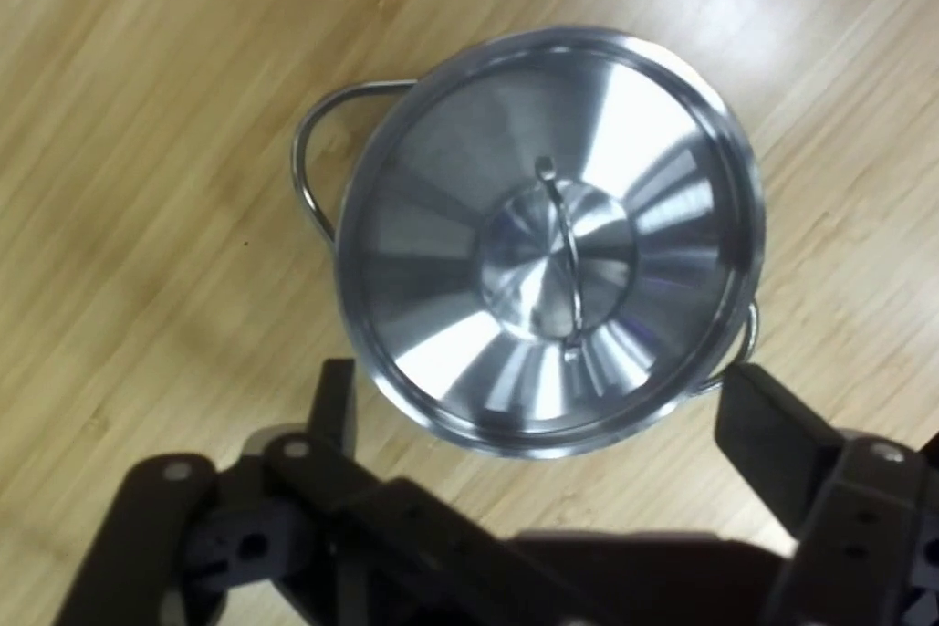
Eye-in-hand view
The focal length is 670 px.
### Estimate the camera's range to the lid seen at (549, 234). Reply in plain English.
The range from the camera to the lid seen at (549, 234) is 0.179 m.

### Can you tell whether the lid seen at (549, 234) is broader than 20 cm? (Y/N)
N

